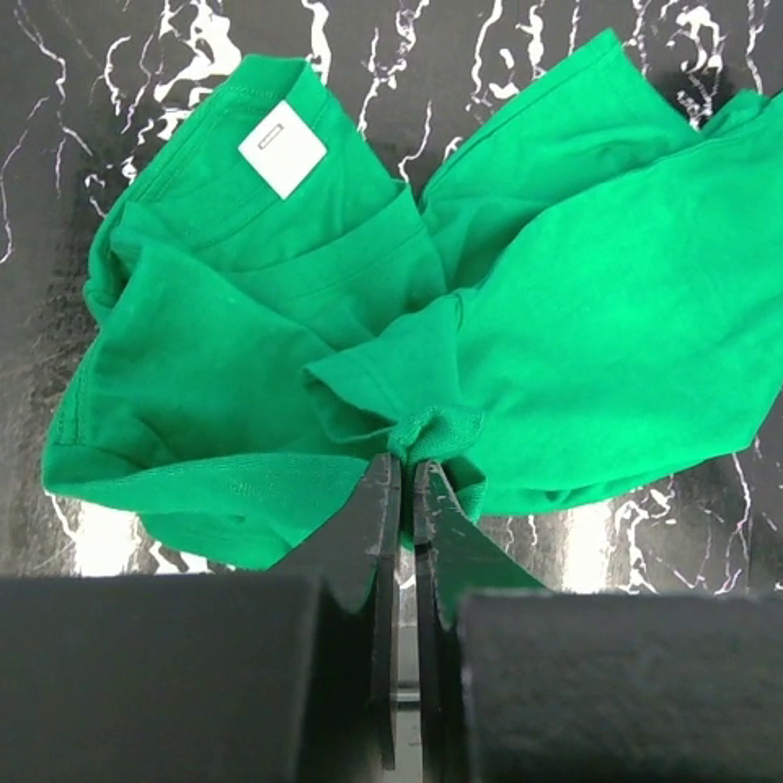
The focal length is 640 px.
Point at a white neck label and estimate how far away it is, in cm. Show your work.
Pixel: (283, 150)
Endpoints: (259, 173), (306, 126)
Size in the image = √((306 - 259)² + (173 - 126)²) = 66 px
Actual size ≈ 3.1 cm
Depth = focal length · actual size / size in the image = 640 · 3.1 / 66 = 30.1 cm
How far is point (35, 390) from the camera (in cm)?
29.4
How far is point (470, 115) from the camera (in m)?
0.359
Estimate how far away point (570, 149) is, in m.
0.363
